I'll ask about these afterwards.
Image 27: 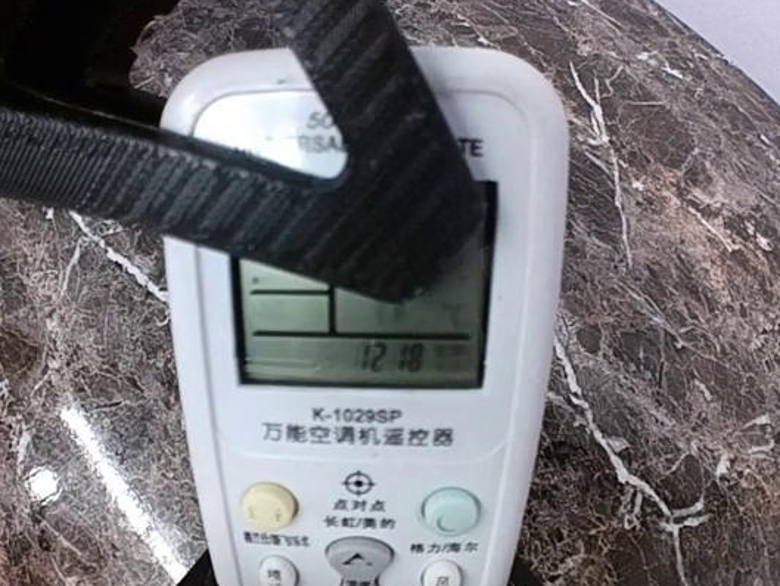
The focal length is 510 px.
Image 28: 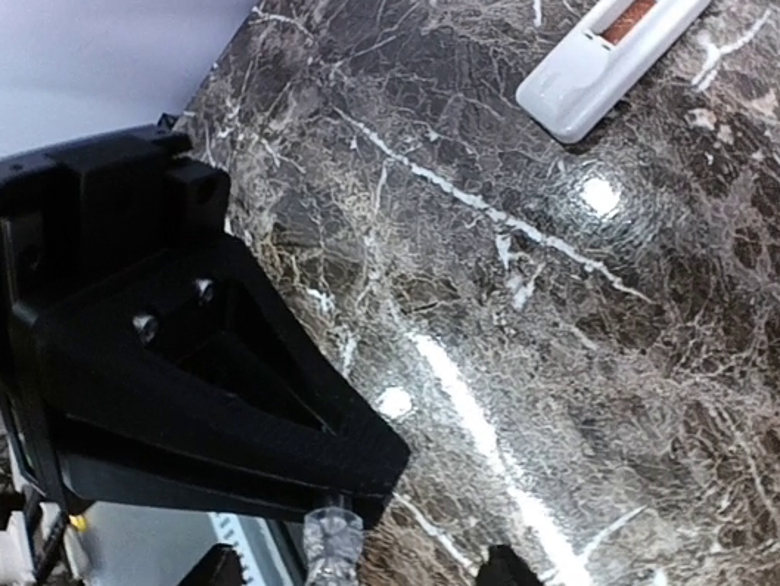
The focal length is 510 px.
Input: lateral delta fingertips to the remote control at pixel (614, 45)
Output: Right: 13.2 centimeters
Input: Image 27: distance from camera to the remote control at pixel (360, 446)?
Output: 6.3 centimeters
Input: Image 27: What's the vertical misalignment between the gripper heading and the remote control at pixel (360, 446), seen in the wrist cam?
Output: Up: 4.5 centimeters
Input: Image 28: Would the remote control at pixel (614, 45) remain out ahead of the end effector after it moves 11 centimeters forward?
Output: Yes
